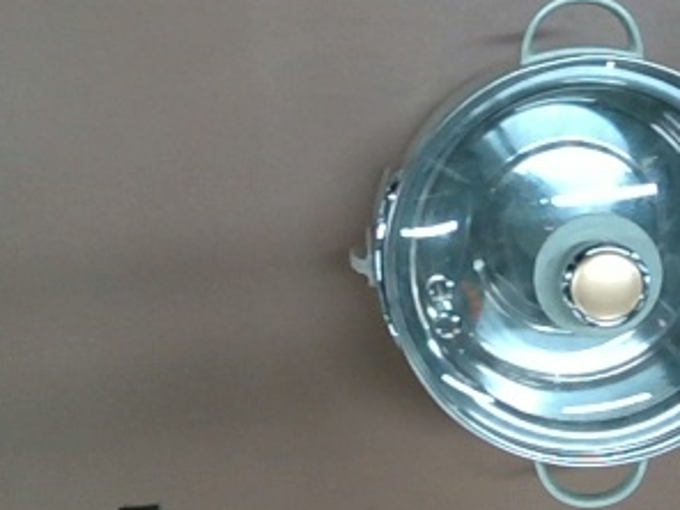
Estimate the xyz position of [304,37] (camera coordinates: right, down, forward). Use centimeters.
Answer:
(-2.3, -15.2, 62.3)

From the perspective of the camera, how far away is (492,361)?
0.56 meters

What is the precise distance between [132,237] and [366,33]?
221 mm

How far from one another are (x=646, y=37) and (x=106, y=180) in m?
0.39

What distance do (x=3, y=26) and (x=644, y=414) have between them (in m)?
0.51

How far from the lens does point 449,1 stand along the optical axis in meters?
0.60

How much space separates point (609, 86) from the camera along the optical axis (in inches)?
20.05

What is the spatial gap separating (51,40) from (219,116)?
0.413 feet

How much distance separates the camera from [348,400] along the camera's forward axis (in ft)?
2.18

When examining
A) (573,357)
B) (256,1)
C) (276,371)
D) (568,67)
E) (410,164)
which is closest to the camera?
(568,67)

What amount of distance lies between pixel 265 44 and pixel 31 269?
0.23 m

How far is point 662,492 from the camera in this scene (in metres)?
0.65

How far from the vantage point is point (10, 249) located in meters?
0.68

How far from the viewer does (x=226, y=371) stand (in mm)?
672

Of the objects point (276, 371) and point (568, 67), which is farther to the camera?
point (276, 371)

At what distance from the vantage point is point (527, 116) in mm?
567

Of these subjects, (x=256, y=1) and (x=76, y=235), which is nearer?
(x=256, y=1)

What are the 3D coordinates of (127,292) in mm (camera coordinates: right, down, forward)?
(-148, 26, 671)

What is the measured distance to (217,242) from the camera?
65.7 cm

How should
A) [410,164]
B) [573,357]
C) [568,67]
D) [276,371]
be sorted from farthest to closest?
[276,371]
[573,357]
[410,164]
[568,67]

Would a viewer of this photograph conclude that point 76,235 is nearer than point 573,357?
No

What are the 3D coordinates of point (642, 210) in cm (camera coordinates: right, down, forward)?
(20.4, -3.0, 57.7)

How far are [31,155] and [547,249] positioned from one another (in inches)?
14.98
